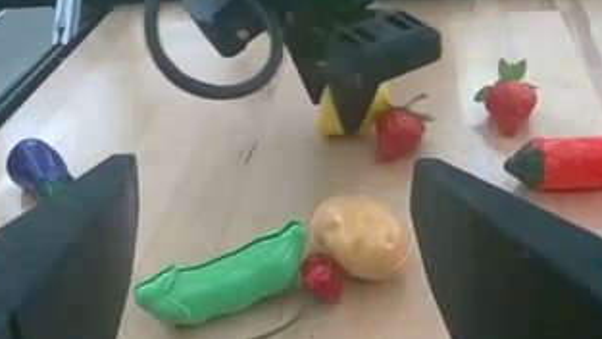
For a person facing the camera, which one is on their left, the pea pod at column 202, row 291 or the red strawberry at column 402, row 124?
the red strawberry
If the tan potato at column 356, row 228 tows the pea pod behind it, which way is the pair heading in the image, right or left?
right
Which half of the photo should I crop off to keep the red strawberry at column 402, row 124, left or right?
left
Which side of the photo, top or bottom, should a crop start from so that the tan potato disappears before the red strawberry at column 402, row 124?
bottom
